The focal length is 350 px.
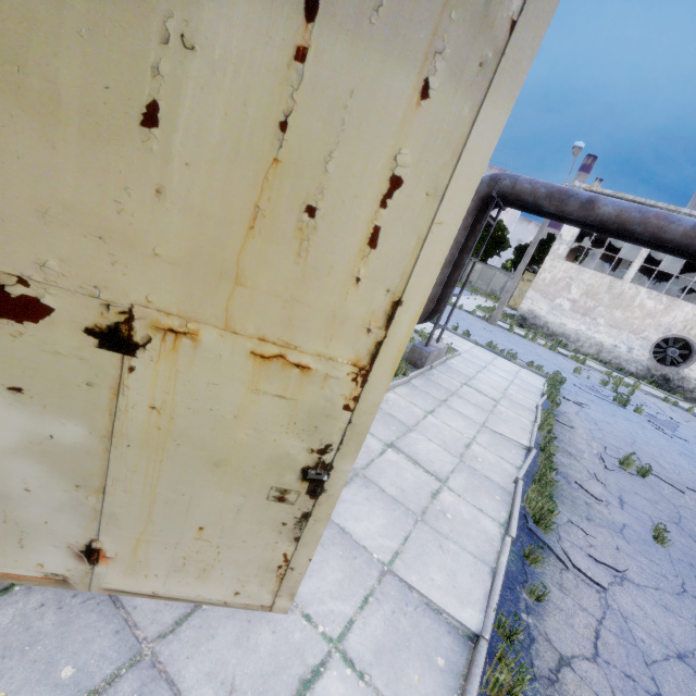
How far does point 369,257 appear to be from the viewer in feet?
5.36

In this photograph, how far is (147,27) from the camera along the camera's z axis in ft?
4.08

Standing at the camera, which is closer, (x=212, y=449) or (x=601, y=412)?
(x=212, y=449)

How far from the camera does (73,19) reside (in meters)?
1.22

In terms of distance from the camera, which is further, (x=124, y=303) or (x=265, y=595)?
(x=265, y=595)

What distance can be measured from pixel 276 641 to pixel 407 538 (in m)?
1.90

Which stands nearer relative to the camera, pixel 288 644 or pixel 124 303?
pixel 124 303

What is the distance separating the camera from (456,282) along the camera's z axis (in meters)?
9.30

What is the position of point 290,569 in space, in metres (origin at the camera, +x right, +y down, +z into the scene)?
(-0.39, 1.53, 2.40)

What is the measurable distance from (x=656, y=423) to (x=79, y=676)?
59.6ft

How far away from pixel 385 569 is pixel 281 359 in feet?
10.1

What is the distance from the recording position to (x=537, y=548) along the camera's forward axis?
4.44 m

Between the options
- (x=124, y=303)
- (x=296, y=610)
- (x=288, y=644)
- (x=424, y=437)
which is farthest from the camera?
(x=424, y=437)

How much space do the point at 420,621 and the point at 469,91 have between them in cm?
413

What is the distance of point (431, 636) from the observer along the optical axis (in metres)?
3.23

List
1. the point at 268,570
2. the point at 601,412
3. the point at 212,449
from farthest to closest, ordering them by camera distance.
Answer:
the point at 601,412
the point at 268,570
the point at 212,449

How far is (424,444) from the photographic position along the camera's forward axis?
6246mm

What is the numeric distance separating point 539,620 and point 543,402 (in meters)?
8.47

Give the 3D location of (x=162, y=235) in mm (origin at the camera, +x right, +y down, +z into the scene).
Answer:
(-805, -489, 1512)

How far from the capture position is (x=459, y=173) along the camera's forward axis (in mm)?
1529

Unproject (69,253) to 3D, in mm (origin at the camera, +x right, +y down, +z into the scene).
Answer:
(-1205, -407, 1504)

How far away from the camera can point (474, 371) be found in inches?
459

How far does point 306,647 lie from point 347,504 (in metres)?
1.65
